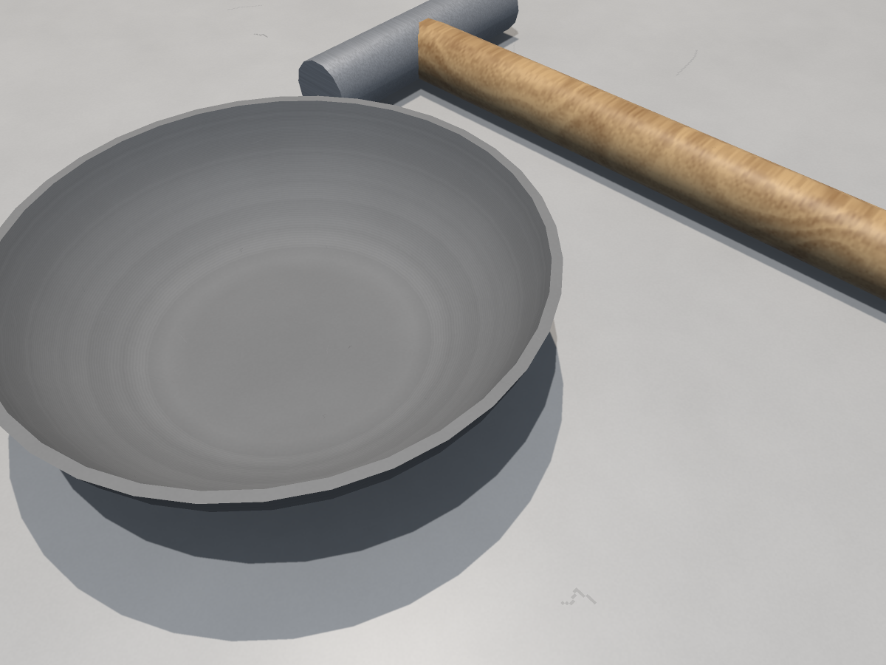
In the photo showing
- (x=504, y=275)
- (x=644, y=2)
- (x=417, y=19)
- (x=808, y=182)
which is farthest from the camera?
(x=644, y=2)

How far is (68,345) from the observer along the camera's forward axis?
0.217m

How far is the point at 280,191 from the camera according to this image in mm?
266

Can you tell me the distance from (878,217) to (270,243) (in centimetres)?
19.3

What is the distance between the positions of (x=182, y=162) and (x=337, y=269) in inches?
2.41

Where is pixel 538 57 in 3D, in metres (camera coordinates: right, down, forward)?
(0.044, -0.126, 0.360)

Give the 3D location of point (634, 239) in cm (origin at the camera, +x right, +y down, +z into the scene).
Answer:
(6.7, -3.2, 27.3)

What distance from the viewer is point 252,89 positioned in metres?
0.341

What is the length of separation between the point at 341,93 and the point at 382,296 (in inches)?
3.97

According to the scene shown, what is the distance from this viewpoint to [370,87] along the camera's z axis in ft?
1.031

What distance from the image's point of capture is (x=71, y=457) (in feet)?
0.574

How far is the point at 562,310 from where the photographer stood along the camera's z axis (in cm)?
25.0

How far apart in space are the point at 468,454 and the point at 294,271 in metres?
0.088

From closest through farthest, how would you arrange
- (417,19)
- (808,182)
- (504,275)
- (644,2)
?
(504,275)
(808,182)
(417,19)
(644,2)

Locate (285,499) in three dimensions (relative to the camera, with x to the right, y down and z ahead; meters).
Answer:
(-0.032, 0.034, 0.160)

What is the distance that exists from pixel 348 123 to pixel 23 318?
4.59 inches

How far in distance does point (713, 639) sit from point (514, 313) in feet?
0.308

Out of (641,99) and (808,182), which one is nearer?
(808,182)

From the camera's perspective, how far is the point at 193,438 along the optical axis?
0.211 meters

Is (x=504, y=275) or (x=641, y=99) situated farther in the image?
(x=641, y=99)

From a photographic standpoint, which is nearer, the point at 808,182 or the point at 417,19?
the point at 808,182

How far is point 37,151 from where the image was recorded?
0.309 m

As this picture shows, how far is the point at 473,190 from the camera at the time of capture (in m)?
0.246
